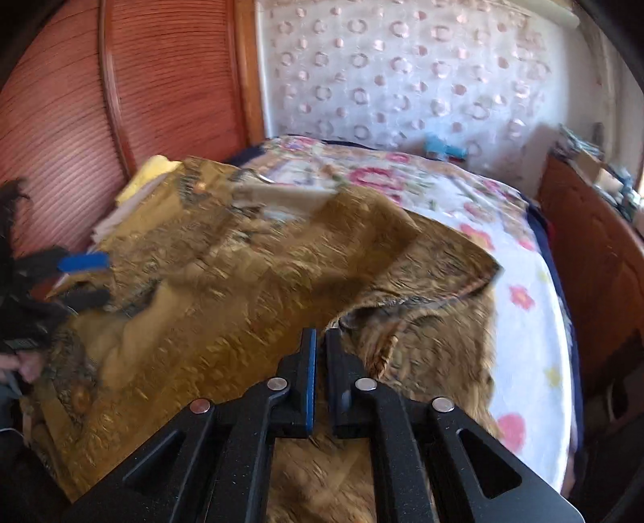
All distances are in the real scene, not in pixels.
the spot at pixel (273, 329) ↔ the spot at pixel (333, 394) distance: 10.4 centimetres
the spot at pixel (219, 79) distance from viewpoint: 82.9 centimetres
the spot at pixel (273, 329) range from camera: 17.1 centimetres
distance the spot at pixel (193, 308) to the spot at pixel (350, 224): 16.5 centimetres
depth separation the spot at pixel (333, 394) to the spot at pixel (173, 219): 21.2 centimetres
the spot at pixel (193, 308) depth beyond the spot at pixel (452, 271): 2.7 centimetres
